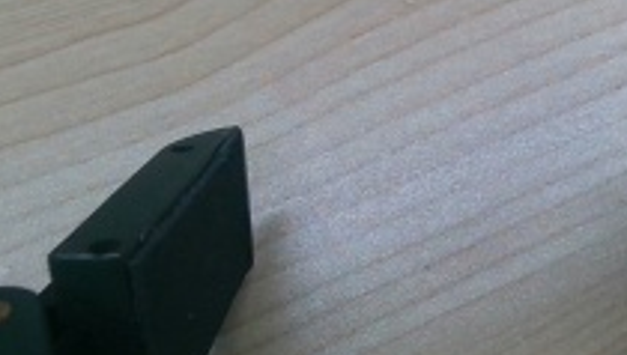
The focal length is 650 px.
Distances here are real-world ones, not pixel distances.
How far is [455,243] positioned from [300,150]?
0.033 metres

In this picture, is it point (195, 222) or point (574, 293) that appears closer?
point (195, 222)

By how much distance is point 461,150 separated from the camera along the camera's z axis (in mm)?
118

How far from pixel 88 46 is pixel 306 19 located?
4.3 centimetres

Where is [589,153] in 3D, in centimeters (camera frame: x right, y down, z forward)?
(5.1, -0.4, 11.5)

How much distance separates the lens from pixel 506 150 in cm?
11.7

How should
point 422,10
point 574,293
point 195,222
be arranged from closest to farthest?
point 195,222 < point 574,293 < point 422,10

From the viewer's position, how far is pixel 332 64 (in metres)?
0.128

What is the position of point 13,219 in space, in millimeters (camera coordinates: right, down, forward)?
(-52, 7, 123)

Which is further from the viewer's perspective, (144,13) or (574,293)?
(144,13)

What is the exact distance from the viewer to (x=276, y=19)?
0.133 meters

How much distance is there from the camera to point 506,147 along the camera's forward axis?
0.384 feet

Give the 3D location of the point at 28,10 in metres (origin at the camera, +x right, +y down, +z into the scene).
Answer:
(-0.058, -0.035, 0.141)

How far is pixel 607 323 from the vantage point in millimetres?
103

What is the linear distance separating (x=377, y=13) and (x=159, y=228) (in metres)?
0.078

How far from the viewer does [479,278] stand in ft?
0.357

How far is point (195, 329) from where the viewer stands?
0.077 metres

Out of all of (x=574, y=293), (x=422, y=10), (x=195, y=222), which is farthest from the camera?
(x=422, y=10)

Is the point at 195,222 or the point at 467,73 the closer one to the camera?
the point at 195,222

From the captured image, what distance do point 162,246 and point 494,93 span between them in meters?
0.076

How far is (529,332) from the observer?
0.342 feet

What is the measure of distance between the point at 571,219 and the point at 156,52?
0.283 ft
